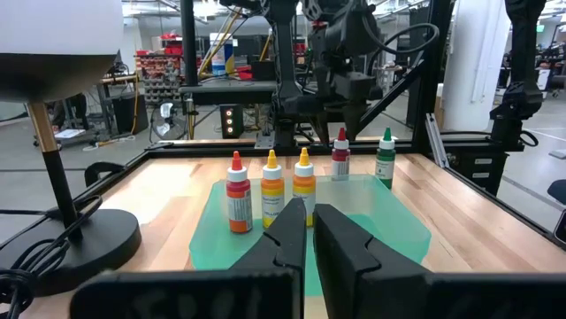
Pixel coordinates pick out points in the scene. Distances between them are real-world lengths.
A straight line from point (355, 286) to point (141, 138) would be 446 centimeters long.
Point (452, 140) has a depth from the camera of 86 centimeters.
Of point (47, 298) and point (355, 286), the one with the larger depth is point (47, 298).
The distance between the lens and point (141, 138) is 401 centimeters.
